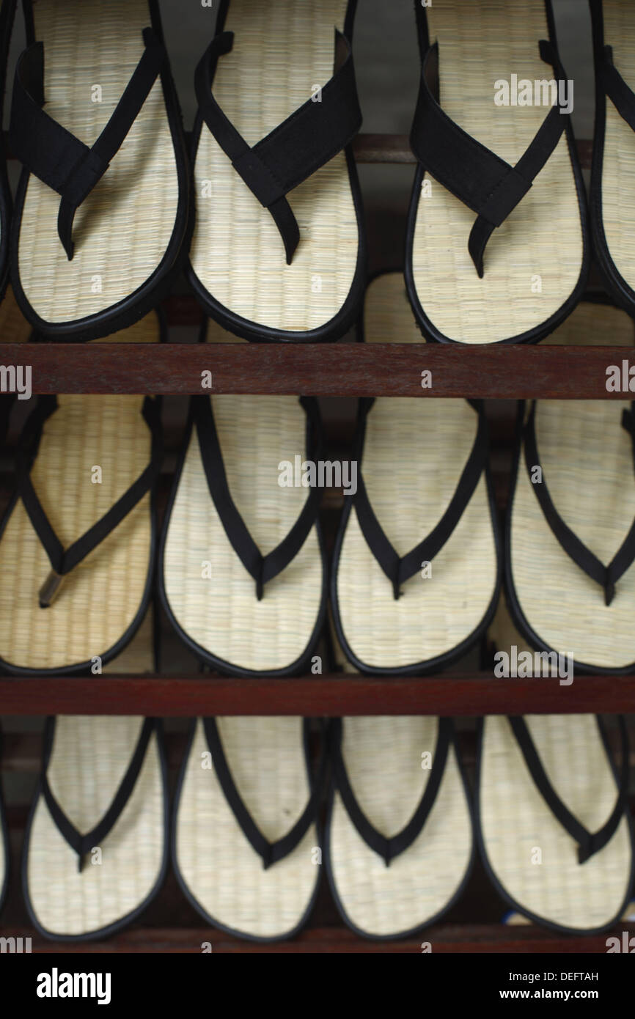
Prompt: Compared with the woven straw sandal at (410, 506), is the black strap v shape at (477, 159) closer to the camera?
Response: yes

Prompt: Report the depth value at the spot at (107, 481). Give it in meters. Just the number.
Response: 0.690

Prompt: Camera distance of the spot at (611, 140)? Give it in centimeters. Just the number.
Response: 61.6

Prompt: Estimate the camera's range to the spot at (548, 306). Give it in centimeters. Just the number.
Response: 59.0

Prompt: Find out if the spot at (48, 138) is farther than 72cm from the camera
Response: no

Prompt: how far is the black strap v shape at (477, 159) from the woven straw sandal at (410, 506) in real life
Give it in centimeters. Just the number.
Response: 21.1

